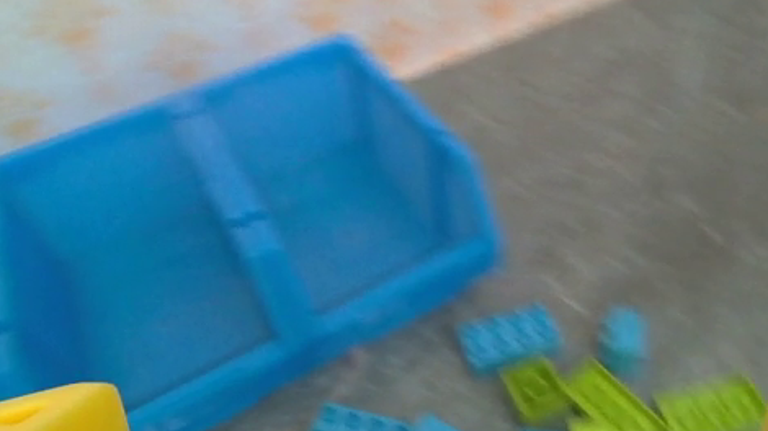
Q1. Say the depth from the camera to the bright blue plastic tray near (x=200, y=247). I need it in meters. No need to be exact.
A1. 0.54m.

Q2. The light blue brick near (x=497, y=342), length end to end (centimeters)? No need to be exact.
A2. 7cm.

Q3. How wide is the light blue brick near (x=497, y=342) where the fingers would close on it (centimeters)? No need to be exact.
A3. 3cm.

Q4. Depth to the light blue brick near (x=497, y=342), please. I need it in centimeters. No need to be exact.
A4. 44cm.

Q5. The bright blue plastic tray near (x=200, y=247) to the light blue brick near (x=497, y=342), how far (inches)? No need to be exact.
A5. 10in.

